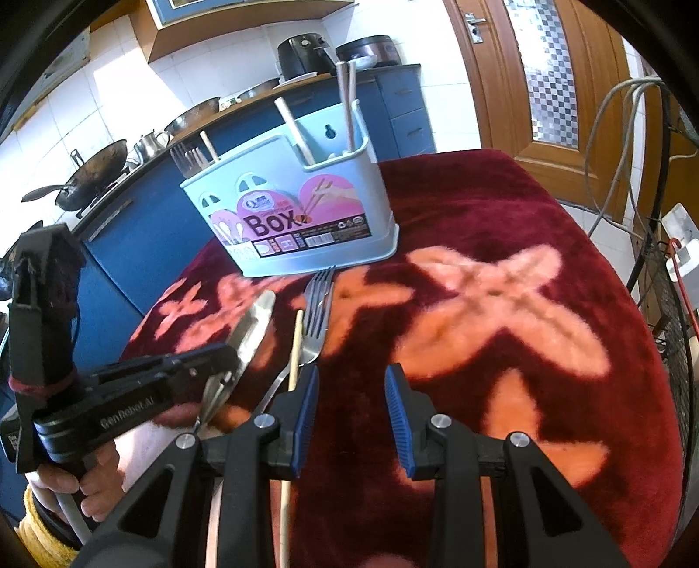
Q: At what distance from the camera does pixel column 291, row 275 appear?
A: 26.8 cm
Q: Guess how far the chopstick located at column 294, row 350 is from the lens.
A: 18.4 cm
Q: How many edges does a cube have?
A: Twelve edges
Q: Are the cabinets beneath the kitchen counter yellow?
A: No, the cabinets beneath the counter are blue.
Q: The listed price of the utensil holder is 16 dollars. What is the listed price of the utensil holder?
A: 16 dollars
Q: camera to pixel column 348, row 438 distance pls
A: 13.5 cm
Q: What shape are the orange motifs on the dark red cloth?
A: Flower-like, with rounded petals
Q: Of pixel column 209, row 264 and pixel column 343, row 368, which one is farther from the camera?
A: pixel column 209, row 264
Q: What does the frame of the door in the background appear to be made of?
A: Wood
